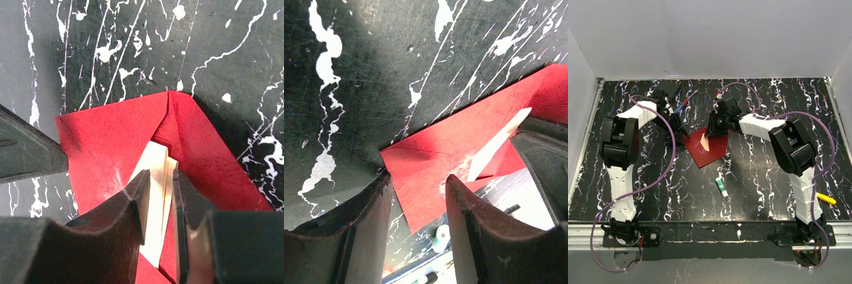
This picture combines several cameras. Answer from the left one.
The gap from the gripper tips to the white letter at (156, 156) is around 0.011 m.
